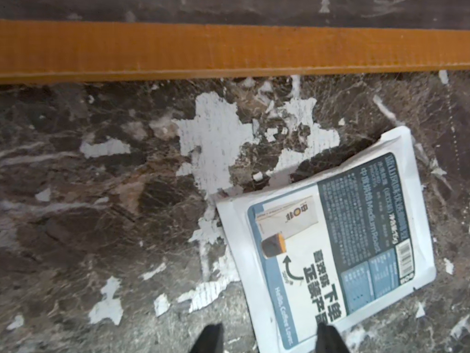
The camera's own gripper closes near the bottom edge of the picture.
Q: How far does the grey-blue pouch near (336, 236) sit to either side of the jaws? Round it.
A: 4cm to the right.
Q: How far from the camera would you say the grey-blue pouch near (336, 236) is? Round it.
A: 18cm.
